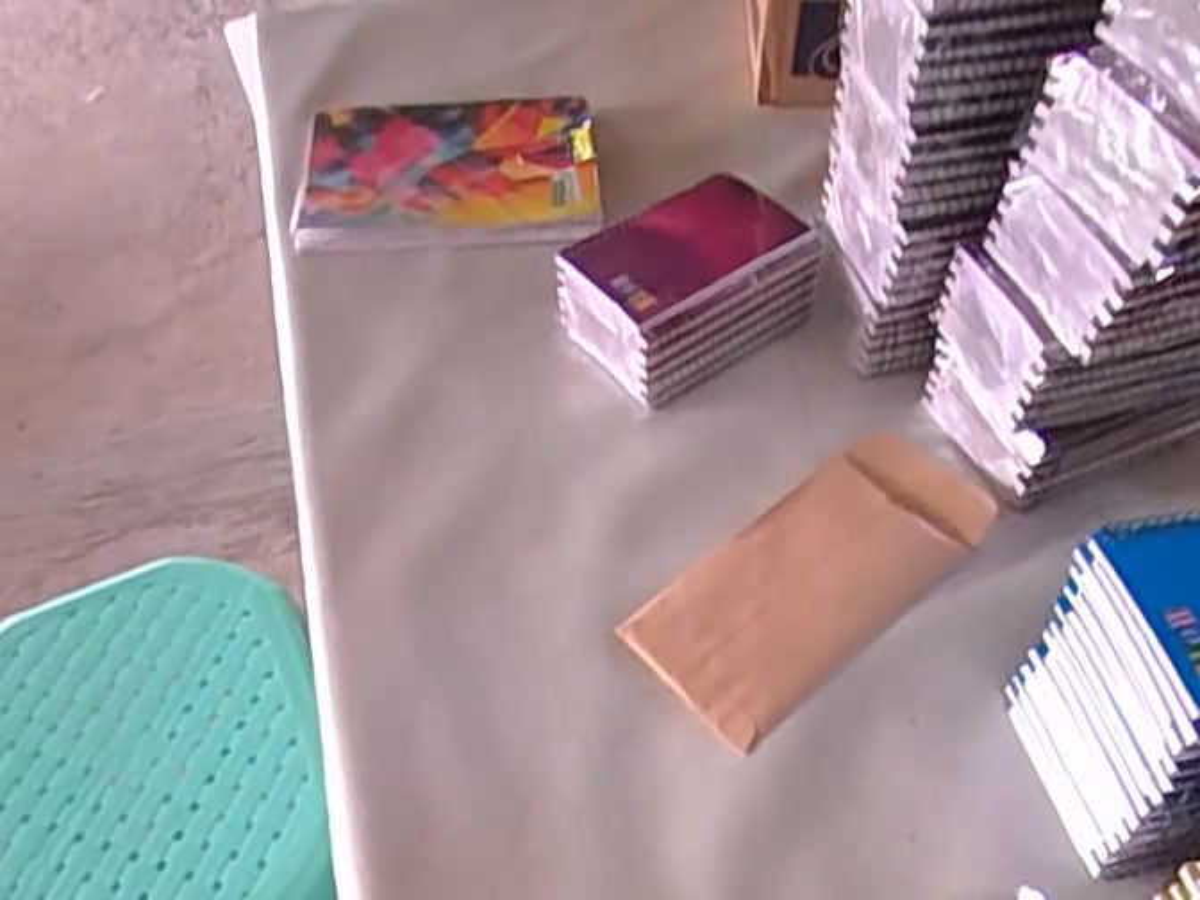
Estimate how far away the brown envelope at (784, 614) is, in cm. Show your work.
Edge pixels: (674, 693), (941, 458)
Physical size ≈ 18.5 cm
Size in pixels = sqrt((941 - 674)^2 + (693 - 458)^2) = 356 px
Focal length ≈ 1140 px
Distance = focal length * physical size / size in pixels = 1140 * 18.5 / 356 = 59.2 cm
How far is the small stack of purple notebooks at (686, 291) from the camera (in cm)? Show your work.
Edge pixels: (579, 346), (797, 216)
Physical size ≈ 15.1 cm
Size in pixels = sqrt((797 - 579)^2 + (346 - 216)^2) = 254 px
Distance = focal length * physical size / size in pixels = 1140 * 15.1 / 254 = 67.8 cm
